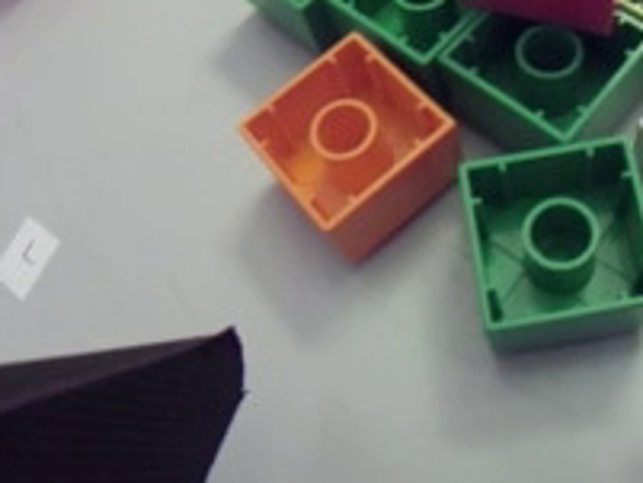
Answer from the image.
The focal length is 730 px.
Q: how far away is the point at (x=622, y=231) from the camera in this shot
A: 12.4 cm.
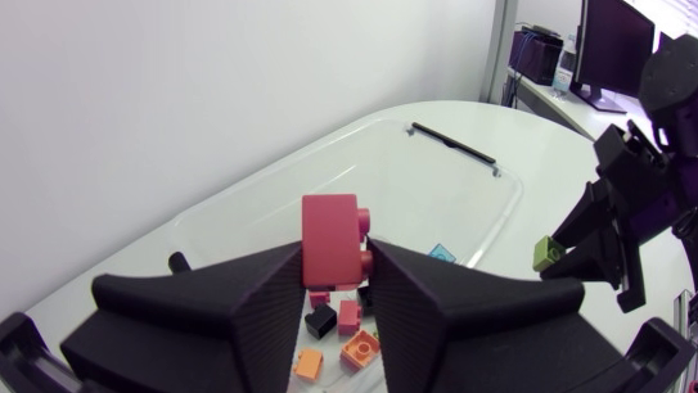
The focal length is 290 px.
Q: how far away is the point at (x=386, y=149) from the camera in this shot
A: 35.2 cm.
